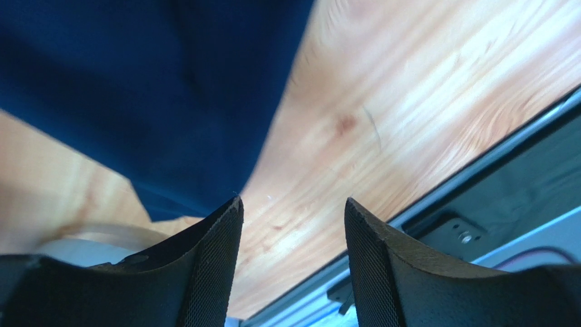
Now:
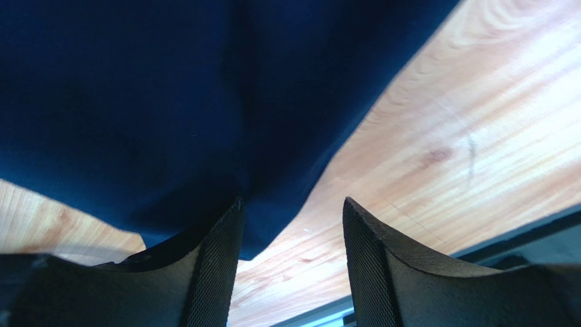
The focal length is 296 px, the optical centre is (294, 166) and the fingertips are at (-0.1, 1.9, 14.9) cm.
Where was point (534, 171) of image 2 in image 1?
[426, 131]
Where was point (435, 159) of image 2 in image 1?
[345, 126]
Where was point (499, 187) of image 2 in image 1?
[405, 147]
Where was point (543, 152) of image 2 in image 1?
[424, 114]
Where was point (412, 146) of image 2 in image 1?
[325, 117]
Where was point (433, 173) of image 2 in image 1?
[349, 139]
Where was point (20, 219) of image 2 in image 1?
[56, 200]
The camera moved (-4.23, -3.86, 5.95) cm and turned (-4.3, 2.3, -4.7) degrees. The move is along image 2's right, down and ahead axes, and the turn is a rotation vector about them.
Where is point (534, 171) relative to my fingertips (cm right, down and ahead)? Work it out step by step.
Same point in image 1: (426, 131)
Lens distortion: small
Corrected for the turn = (426, 131) rotated by (4.3, -2.3, 4.7) degrees = (417, 119)
Parallax in x = 417 - 534 = -117 px
Pixels from centre = 417 - 294 = 123 px
Depth = (focal length * move right - pixels from centre * move ahead) / parallax = (296 * (-4.23) - 123 * 5.95) / (-117) = (-1252.08 - 731.85) / (-117) = -1983.93 / (-117) = 17.0 cm
Right of the camera: about 14.0 cm
Down from the camera: about 0.3 cm
From the fingertips = (right, down, depth) - fingertips = (14.0, 0.3, 17.0) - (-0.1, 1.9, 14.9) = (14.1, -1.6, 2.1) cm
Between the fingers? no
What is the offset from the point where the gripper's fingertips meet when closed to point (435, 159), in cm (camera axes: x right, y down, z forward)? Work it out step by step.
Same point in image 1: (345, 126)
Lens distortion: small
Corrected for the turn = (345, 126) rotated by (4.3, -2.3, 4.7) degrees = (337, 107)
Parallax in x = 337 - 435 = -98 px
Pixels from centre = 337 - 294 = 43 px
Depth = (focal length * move right - pixels from centre * move ahead) / parallax = (296 * (-4.23) - 43 * 5.95) / (-98) = (-1252.08 - 255.85) / (-98) = -1507.93 / (-98) = 15.4 cm
Right of the camera = (x - centre x) * depth / focal length = (435 - 294) * 15.4 / 296 = 7.3 cm
Down from the camera = (y - centre y) * depth / focal length = (159 - 166) * 15.4 / 296 = -0.4 cm
From the fingertips = (right, down, depth) - fingertips = (7.3, -0.4, 15.4) - (-0.1, 1.9, 14.9) = (7.4, -2.3, 0.5) cm
Between the fingers? no
